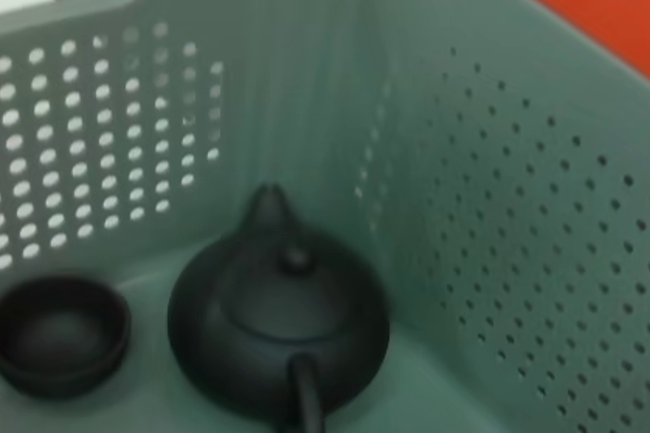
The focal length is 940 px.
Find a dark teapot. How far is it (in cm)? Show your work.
Pixel: (280, 331)
Endpoints: (202, 251), (354, 396)
Span in the image = sqrt((354 - 202)^2 + (396 - 251)^2) = 210 px
Physical span: about 8.1 cm
Distance from the camera = focal length * physical span / span in the image = 940 * 8.1 / 210 = 36.3 cm
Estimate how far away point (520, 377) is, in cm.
35.8
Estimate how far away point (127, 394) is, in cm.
35.2
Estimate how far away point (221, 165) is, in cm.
37.0
